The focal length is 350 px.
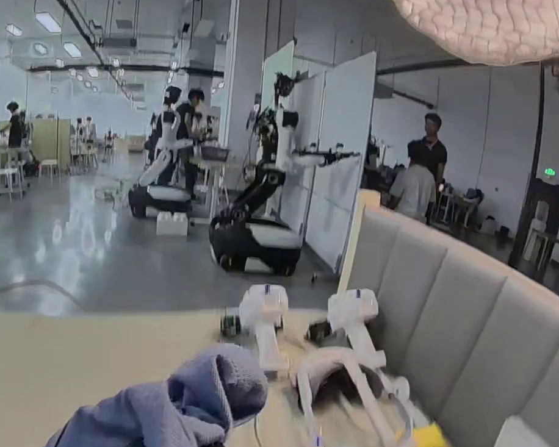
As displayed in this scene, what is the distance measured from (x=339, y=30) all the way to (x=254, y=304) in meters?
6.874

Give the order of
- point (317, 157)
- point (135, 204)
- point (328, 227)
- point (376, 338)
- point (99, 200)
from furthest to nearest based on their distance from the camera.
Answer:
point (99, 200) > point (135, 204) > point (328, 227) > point (317, 157) > point (376, 338)

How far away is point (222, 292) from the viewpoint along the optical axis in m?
2.217

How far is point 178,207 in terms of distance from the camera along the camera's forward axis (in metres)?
3.652

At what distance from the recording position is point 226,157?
3.831m

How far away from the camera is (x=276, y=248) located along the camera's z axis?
2.558m

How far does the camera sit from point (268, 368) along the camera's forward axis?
0.683m

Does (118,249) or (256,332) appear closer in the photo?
(256,332)

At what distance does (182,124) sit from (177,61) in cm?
370.3

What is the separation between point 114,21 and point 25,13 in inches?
70.86

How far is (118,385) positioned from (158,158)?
11.152 feet

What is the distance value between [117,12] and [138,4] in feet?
1.477

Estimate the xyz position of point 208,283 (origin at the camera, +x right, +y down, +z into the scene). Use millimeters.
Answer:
(-479, 408, 2296)

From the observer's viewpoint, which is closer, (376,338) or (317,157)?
(376,338)

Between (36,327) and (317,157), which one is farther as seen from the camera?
(317,157)

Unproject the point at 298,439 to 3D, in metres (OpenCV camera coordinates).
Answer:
(0.053, 0.375, 0.537)

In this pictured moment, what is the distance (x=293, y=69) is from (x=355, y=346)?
310.5 cm

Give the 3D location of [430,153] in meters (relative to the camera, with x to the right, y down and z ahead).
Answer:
(1.537, -0.729, 3.352)

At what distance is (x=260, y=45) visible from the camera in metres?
5.403

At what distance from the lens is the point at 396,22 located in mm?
6377

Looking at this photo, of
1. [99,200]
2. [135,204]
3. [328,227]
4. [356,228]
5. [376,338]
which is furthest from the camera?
[99,200]

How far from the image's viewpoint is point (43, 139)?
515.5 centimetres

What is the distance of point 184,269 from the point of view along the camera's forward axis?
8.153ft
